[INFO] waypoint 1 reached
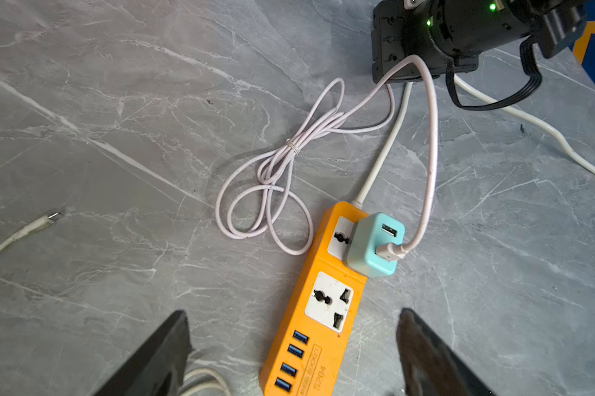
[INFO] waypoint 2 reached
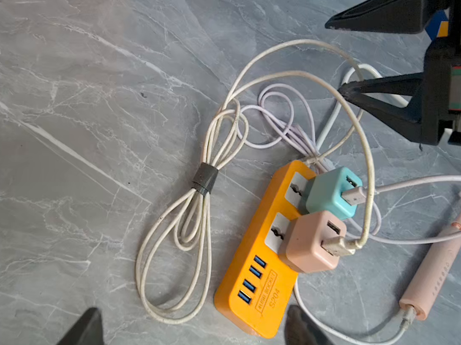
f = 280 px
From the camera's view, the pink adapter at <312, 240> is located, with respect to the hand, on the right.
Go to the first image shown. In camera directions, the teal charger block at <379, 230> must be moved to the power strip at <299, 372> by 6.0 centimeters left, 9.9 centimeters down and 0.2 centimeters back.
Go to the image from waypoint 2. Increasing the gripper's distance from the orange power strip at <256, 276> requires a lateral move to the left.
